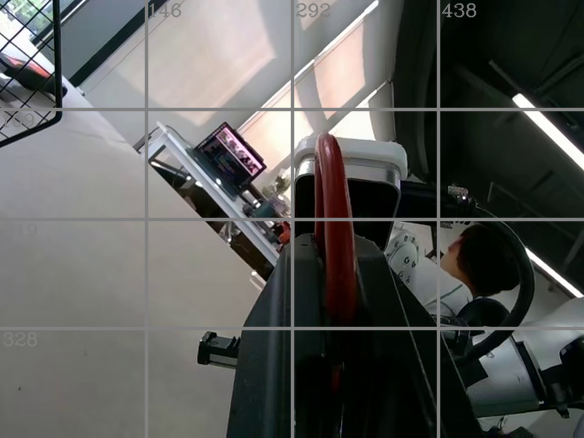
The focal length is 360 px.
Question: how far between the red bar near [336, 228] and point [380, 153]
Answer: 8.2 centimeters

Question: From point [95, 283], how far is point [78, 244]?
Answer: 3.8 centimeters

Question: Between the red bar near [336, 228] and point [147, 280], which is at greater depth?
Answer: point [147, 280]

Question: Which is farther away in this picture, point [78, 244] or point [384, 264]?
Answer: point [78, 244]

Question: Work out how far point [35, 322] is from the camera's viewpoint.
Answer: 18.4 centimeters

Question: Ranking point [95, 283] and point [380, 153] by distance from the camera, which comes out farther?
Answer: point [95, 283]

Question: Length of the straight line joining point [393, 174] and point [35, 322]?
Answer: 19.2 centimeters

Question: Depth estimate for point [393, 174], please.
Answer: 14.0 centimeters

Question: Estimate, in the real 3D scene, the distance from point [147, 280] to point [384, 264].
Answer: 27.8 centimeters

